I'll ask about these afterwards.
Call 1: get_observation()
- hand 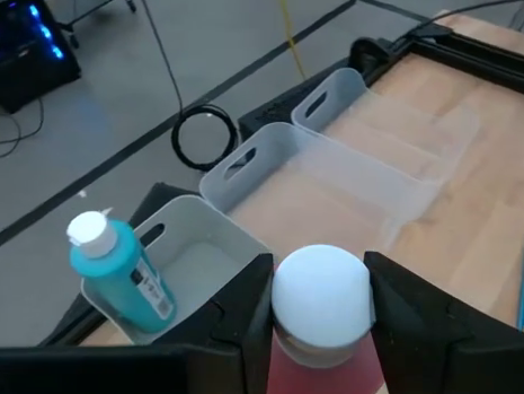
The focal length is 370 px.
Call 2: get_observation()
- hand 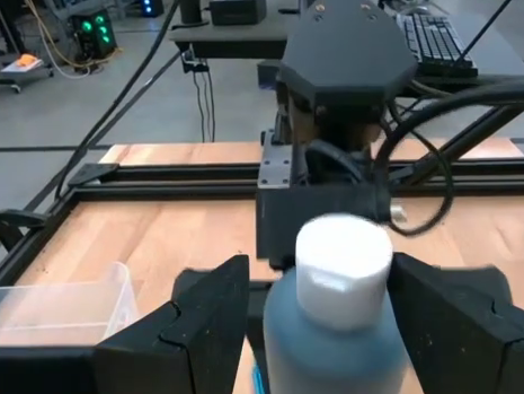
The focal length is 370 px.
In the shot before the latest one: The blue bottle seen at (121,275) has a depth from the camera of 0.28 m.
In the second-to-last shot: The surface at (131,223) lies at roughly 0.92 m from the camera.
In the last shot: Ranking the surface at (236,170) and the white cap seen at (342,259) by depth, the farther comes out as the surface at (236,170).
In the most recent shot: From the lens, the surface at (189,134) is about 2.74 m away.
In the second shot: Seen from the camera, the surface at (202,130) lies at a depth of 2.76 m.
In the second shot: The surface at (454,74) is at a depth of 0.69 m.
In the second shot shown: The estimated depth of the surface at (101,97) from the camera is 3.47 m.
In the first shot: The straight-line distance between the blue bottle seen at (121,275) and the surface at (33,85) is 2.26 m.
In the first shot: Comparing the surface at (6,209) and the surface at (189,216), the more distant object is the surface at (6,209).
